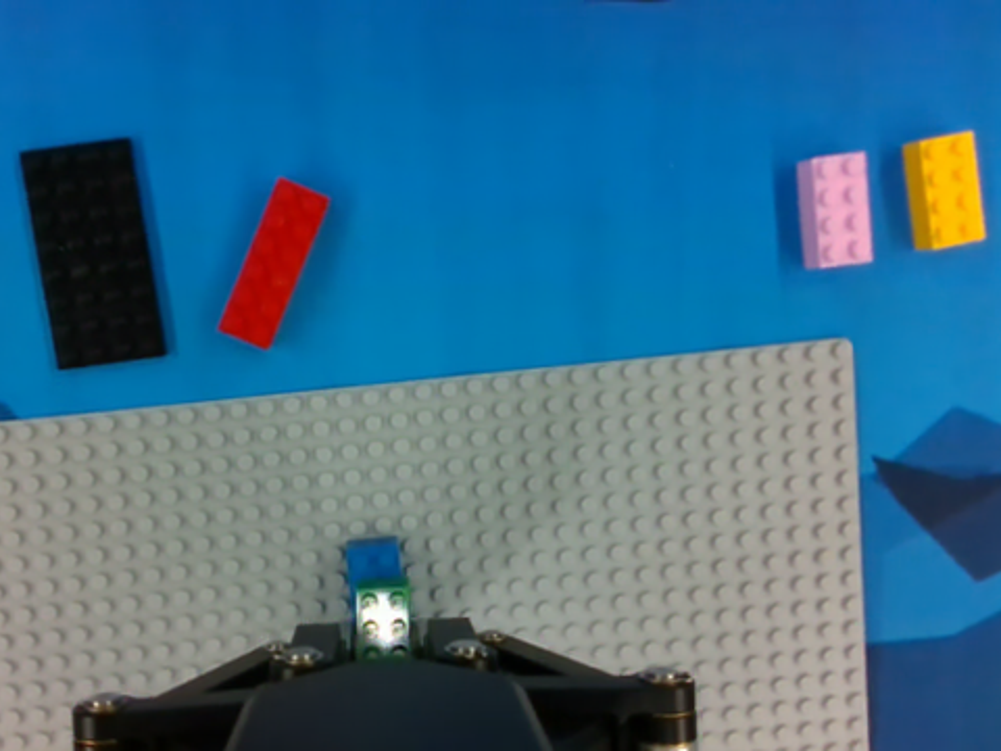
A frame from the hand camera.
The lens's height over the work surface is 284 mm.
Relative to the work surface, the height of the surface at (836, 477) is 0 mm.
